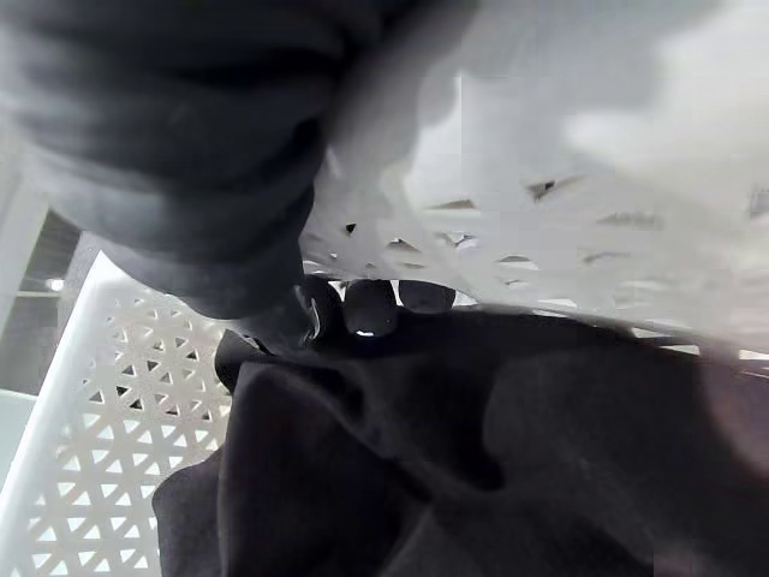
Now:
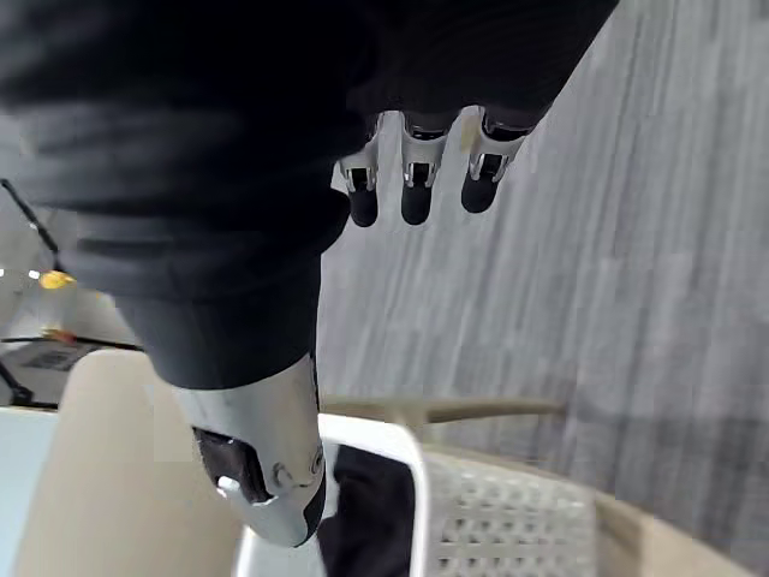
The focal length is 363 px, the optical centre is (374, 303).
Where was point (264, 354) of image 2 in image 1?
on the gripper
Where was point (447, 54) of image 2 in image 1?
moved
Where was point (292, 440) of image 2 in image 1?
moved
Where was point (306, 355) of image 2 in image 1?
on the gripper
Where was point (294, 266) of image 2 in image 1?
on the gripper
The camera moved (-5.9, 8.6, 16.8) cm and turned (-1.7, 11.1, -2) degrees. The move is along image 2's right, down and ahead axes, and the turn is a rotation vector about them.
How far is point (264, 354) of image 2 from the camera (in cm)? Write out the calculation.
In image 1: it moves with the camera, so can't triangulate
Depth by eye ≈ 7.5 cm
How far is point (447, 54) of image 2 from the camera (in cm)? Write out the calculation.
In image 1: it moved, so can't triangulate
Depth by eye ≈ 7.6 cm
